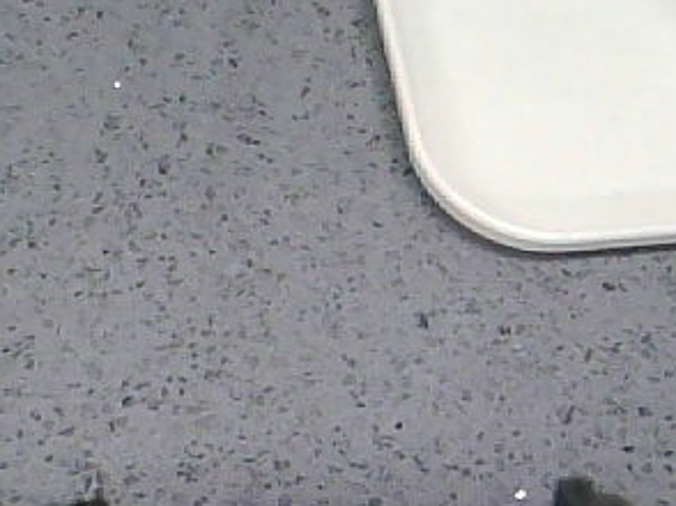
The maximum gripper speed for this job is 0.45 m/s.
How far is the plate @ [559, 37] from where the picture was taken? Measure in mm. Reply in plain English.

The plate @ [559, 37] has a depth from the camera of 319 mm.

How far away does point [532, 357] sit from the point where this was shot? Measure in mm. Reply in plain English.

The distance from the camera to point [532, 357] is 269 mm.

Point [663, 399]: more than 600 mm from the lens or not? Write 1 for yes and 0 for no.

0

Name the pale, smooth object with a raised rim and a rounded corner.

A white tray or plate

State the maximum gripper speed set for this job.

0.45 m/s

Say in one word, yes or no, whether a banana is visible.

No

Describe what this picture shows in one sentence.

A white, tray-like object with a rounded corner lies partly in view on a gray speckled surface, with dark shapes at the bottom edge.

is point [283, 100] nearer to camera compared to point [279, 382]
Write 1 for yes and 0 for no.

0

